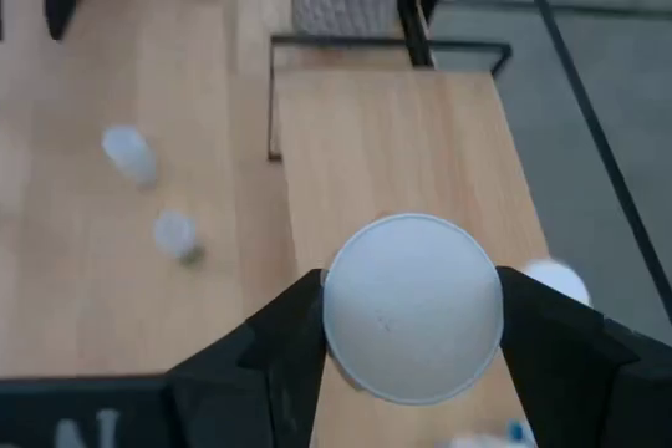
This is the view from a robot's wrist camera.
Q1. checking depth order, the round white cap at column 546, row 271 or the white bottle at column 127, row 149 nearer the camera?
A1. the round white cap

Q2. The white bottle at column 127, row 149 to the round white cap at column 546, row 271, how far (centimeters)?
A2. approx. 35.1cm

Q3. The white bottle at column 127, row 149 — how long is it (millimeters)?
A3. approx. 70mm

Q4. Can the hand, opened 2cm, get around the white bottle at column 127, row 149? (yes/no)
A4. no

